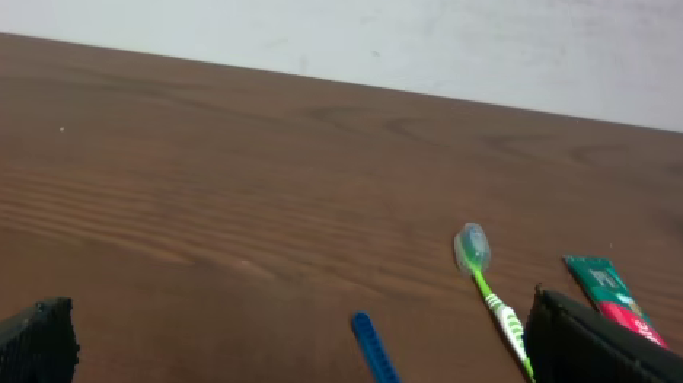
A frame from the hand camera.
### If this photo were mirrored horizontally, which would appear on the left, the toothpaste at (x=594, y=273) or the toothbrush at (x=471, y=243)?
the toothpaste

### Someone behind the camera is looking at the toothpaste at (x=594, y=273). Which way should they turn their head to see the toothbrush at (x=471, y=243), left or right?
left

